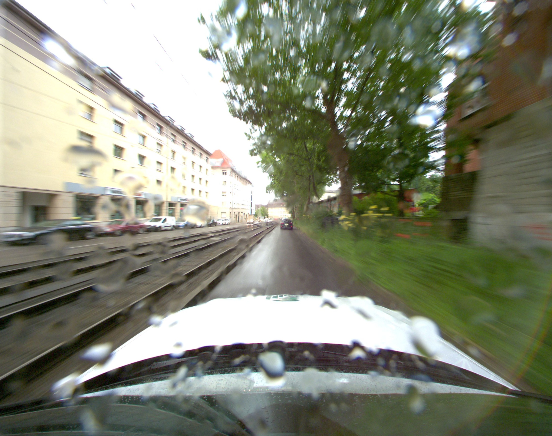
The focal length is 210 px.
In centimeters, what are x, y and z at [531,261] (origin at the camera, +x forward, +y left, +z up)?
(334, -407, -71)

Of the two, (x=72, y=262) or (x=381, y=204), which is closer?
(x=72, y=262)

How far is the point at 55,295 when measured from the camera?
4647 mm

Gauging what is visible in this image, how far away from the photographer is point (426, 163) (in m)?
14.1

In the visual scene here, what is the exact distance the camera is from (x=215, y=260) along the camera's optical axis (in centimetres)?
848

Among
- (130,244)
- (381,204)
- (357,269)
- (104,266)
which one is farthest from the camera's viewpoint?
(381,204)

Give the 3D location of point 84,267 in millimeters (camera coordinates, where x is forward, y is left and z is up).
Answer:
(7395, 6999, -1791)

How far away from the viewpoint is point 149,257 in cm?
892

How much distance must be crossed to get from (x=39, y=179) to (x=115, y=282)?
60.1 ft

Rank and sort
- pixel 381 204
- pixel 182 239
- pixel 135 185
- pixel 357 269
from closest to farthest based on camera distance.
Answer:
1. pixel 357 269
2. pixel 182 239
3. pixel 381 204
4. pixel 135 185

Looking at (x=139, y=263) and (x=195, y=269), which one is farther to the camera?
(x=139, y=263)

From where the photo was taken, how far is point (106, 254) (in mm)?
9274

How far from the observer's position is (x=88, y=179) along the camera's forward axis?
794 inches

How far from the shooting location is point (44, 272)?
246 inches

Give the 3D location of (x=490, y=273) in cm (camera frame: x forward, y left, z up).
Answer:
(374, -381, -101)

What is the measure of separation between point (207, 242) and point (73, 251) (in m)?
6.60

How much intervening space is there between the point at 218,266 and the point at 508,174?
10552mm

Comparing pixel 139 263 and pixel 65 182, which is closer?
pixel 139 263

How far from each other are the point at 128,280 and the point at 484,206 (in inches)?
473

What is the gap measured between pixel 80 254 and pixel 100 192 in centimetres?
1557

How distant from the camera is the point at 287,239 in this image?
16108mm

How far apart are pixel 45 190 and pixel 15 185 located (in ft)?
5.97

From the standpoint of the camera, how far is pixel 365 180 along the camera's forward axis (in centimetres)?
1979
